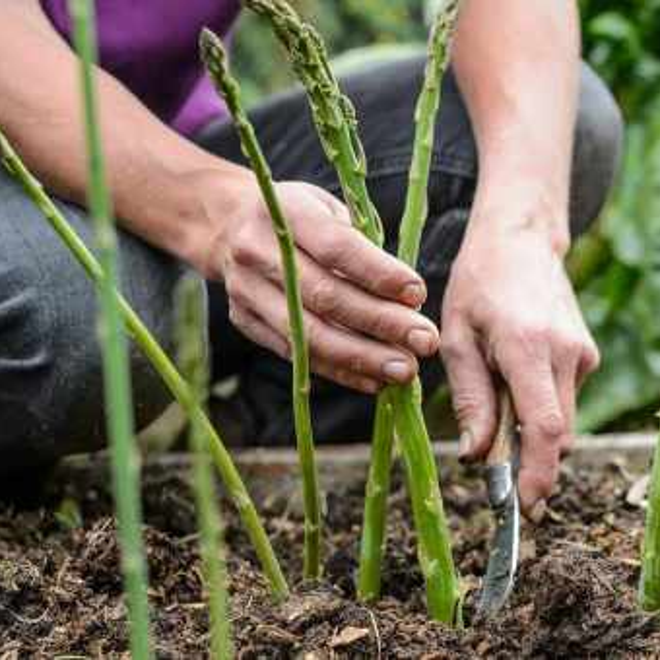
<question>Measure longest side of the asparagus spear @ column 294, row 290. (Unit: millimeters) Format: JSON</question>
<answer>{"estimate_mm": 253}</answer>
